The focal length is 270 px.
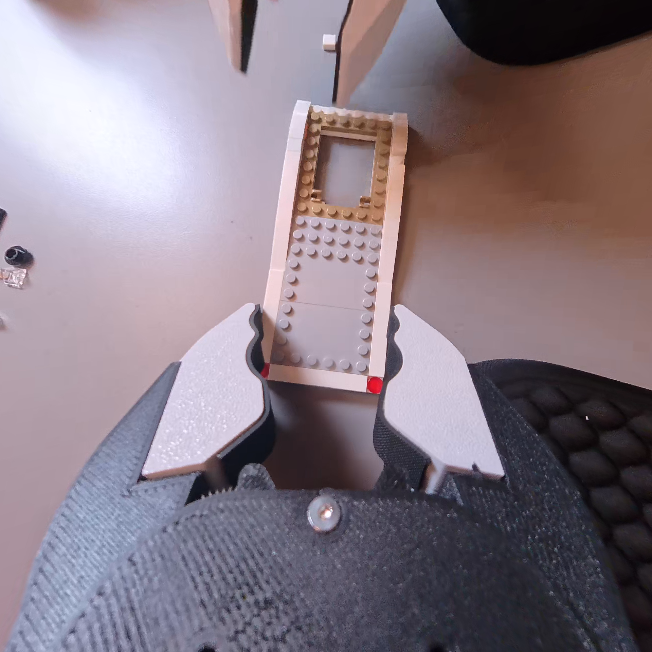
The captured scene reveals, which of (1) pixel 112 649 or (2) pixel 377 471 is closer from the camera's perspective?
(1) pixel 112 649

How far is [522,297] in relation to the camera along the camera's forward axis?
0.148 meters

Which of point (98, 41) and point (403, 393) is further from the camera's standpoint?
point (98, 41)

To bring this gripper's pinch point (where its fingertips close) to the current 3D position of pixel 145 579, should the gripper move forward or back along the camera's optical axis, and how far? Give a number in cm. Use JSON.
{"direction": "back", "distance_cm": 10.2}

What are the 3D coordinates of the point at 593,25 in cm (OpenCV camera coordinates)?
(16.0, -17.9, 16.4)

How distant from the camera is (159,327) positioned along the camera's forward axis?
0.469ft

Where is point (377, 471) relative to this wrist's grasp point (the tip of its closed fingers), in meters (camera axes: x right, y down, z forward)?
(0.025, 0.079, -0.012)

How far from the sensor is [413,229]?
154 millimetres

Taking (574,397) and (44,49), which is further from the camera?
(44,49)

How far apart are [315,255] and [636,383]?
17.9 centimetres

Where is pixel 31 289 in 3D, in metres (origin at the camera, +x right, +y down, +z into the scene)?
(-0.156, -0.020, 0.145)

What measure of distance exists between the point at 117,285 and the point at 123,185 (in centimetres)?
6.0

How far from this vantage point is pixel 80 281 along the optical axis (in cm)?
14.6

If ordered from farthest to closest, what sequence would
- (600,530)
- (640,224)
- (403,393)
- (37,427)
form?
(640,224)
(37,427)
(600,530)
(403,393)

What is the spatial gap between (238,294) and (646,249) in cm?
22.9

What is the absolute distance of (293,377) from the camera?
0.134 metres

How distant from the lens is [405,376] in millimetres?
85

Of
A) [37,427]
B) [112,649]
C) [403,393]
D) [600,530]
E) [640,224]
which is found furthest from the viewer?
[640,224]

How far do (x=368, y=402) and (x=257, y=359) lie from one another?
0.210ft

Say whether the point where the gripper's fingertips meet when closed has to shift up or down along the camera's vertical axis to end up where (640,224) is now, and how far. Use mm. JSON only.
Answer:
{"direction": "up", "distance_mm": 49}

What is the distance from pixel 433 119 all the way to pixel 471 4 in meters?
0.071

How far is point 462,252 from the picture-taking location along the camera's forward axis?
0.152 m

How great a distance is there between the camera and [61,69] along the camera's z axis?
0.551 feet

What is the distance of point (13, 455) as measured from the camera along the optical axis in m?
0.131

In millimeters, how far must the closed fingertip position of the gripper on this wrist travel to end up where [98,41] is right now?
223

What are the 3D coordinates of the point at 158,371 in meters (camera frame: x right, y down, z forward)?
(-0.086, 0.023, 0.139)

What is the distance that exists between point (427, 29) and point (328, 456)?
0.876 feet
